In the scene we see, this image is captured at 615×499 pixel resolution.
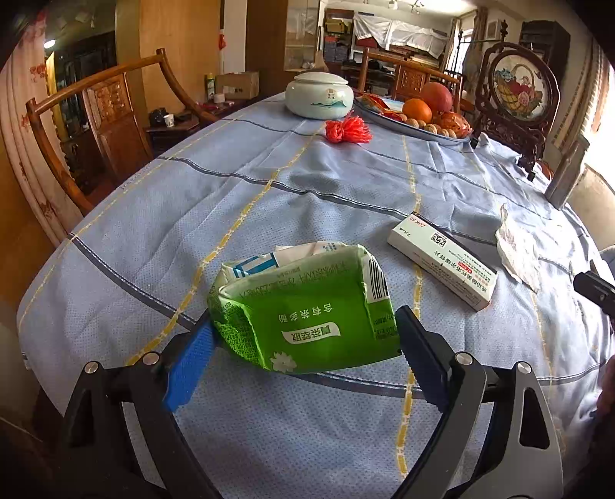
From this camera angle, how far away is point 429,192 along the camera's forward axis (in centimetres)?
26.6

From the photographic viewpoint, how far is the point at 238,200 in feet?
0.716

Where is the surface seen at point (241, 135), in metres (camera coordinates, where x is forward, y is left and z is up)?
(0.327, 0.103, 0.170)

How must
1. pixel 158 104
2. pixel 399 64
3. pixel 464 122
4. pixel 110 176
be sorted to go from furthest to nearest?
1. pixel 158 104
2. pixel 399 64
3. pixel 110 176
4. pixel 464 122

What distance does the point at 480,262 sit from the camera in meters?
0.166

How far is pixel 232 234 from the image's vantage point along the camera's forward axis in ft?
0.612

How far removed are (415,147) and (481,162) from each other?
17.5 cm

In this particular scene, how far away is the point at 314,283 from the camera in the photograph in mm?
96

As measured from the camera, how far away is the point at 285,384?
11.4cm

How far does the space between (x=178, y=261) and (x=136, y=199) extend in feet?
0.371

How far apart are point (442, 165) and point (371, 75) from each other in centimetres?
358.8

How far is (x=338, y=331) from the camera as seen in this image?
95 millimetres

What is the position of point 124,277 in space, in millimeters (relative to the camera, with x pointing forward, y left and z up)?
(145, 145, -25)

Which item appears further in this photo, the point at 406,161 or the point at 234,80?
the point at 234,80

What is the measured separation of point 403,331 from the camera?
0.092 meters

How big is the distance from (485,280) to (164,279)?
0.825ft

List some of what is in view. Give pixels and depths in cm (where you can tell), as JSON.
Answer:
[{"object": "crumpled white paper napkin", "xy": [515, 250]}, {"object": "crushed green carton", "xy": [308, 303], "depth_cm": 9.6}, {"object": "wooden chair", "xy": [100, 119]}, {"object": "blue tablecloth", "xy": [269, 200], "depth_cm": 22.1}]

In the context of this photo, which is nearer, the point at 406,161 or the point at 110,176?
the point at 406,161
